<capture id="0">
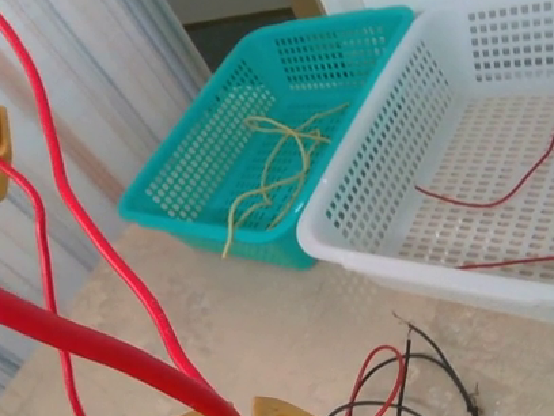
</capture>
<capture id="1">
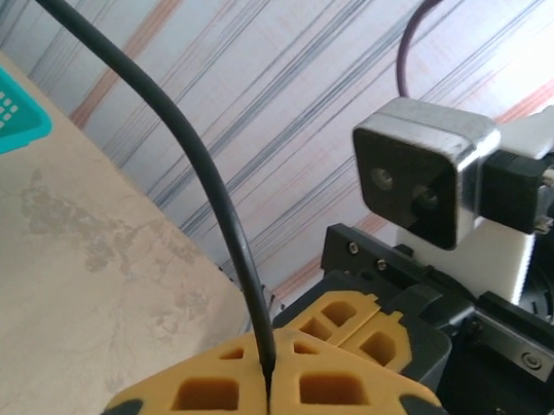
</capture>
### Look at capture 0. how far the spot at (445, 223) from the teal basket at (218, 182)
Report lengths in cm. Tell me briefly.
Roughly 32.1 centimetres.

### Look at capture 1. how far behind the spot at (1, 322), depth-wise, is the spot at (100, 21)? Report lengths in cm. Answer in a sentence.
That's about 29.6 centimetres.

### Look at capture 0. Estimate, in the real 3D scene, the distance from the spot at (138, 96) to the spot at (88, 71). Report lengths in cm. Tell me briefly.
Somewhere around 9.3 centimetres.

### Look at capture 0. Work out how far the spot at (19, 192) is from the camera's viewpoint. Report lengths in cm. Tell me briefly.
About 73.0 centimetres.

